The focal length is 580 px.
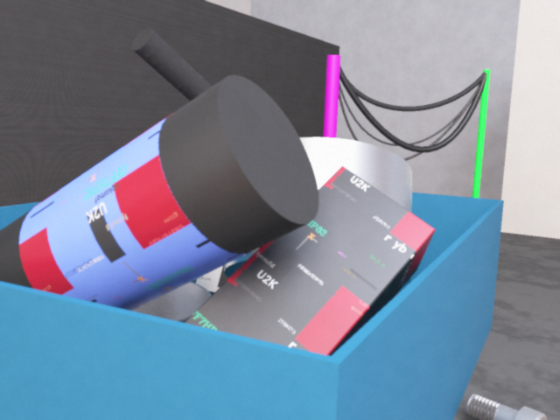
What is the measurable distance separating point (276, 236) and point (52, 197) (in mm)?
142

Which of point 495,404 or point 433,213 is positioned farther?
point 433,213

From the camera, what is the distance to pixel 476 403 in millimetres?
505

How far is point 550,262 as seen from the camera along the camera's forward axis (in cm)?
116.4

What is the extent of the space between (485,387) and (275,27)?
114.8 cm

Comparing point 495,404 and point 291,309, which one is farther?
point 495,404

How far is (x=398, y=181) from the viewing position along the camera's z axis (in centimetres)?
56.9

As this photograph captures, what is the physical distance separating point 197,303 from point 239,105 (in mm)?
310

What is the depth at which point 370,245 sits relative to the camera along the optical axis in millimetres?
362

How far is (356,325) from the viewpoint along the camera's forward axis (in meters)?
0.347

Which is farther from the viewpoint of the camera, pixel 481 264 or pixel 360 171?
pixel 481 264

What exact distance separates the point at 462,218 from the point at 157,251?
0.558 m

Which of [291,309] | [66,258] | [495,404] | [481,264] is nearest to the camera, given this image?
[66,258]

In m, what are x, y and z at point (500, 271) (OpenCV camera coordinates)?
(0.411, 0.115, 1.074)

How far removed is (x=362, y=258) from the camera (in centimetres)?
35.8

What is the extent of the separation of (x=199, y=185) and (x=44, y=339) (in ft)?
0.356

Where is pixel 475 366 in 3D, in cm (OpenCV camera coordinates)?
(21.6, 17.3, 63.8)

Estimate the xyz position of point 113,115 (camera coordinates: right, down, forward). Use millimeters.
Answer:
(-301, -170, 1040)

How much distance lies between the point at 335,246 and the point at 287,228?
0.249 ft

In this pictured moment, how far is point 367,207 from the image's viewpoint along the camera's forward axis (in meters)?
0.376

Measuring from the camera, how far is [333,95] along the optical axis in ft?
3.381

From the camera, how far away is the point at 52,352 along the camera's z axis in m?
0.282

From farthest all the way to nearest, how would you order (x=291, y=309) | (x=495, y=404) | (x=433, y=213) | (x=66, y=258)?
(x=433, y=213)
(x=495, y=404)
(x=291, y=309)
(x=66, y=258)
